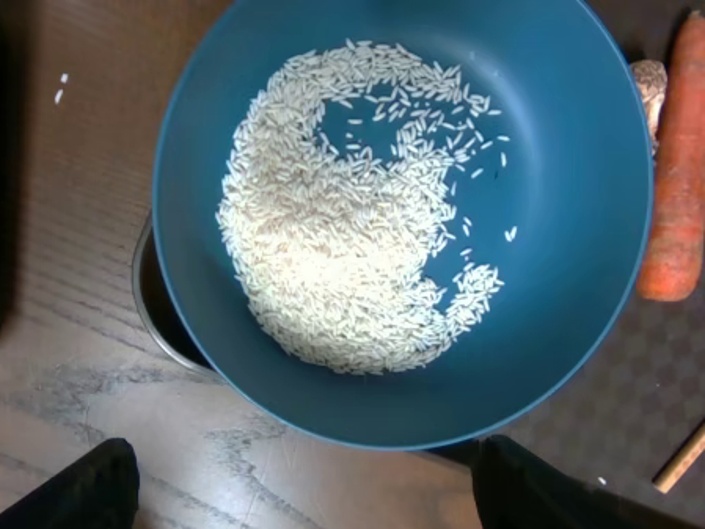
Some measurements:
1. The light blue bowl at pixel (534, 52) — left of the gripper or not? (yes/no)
No.
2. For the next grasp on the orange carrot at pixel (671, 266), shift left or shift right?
Right.
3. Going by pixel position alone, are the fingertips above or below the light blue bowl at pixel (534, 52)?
Below.
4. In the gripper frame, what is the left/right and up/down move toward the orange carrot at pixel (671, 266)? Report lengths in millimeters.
Right by 176 millimeters, then down by 28 millimeters.
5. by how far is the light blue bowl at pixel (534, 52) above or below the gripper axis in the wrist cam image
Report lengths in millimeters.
Up by 65 millimeters.
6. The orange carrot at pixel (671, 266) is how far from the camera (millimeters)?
245 millimeters.
